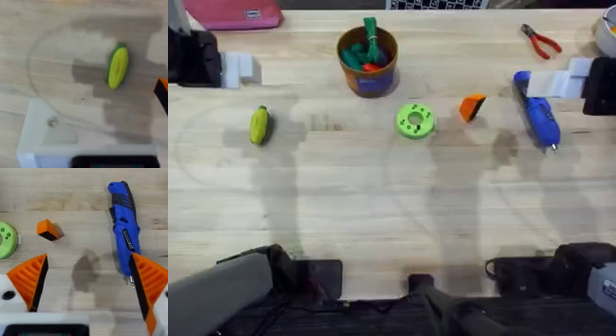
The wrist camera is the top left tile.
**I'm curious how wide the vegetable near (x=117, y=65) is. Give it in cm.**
It measures about 3.5 cm.

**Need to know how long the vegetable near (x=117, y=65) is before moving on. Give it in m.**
Roughly 0.102 m at its longest.

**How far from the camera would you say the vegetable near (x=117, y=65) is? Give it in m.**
The camera is 0.322 m from the vegetable near (x=117, y=65).

